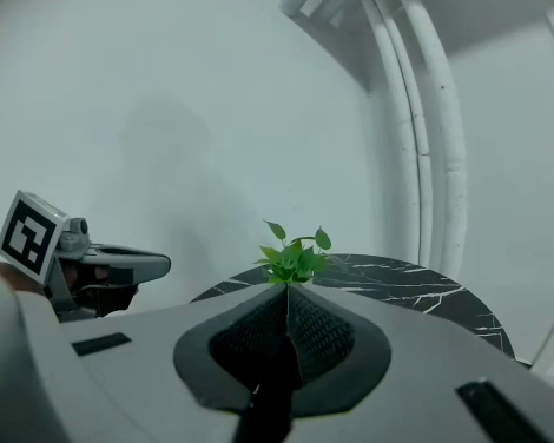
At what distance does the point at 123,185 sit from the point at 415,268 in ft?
3.303

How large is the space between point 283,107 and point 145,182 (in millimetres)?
621

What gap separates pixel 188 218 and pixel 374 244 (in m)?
0.991

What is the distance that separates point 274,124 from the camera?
678 millimetres

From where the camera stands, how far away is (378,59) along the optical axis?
686 mm

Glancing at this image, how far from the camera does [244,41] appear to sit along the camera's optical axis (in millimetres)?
562

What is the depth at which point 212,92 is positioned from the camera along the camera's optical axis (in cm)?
56.5

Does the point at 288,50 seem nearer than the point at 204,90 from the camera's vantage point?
No

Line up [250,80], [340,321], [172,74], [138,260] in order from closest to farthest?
[340,321]
[138,260]
[172,74]
[250,80]

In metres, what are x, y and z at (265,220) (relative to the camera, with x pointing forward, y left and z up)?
(0.722, 0.045, 0.002)

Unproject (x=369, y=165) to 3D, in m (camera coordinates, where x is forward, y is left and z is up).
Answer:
(0.908, -0.530, 0.313)

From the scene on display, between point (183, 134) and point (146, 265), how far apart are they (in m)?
0.551

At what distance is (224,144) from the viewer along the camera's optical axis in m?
0.618

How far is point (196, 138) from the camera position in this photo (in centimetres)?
57.5

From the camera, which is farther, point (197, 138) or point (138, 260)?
point (197, 138)

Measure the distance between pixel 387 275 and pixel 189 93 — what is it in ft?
3.078

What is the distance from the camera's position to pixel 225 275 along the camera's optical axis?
2.234 feet

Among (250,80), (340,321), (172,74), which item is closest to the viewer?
(340,321)

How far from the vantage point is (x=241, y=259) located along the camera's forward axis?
702 millimetres

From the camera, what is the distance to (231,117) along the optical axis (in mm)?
611

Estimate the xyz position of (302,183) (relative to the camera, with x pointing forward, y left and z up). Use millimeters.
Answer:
(763, -111, 167)

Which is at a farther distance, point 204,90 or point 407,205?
point 407,205

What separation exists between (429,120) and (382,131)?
14.66 inches
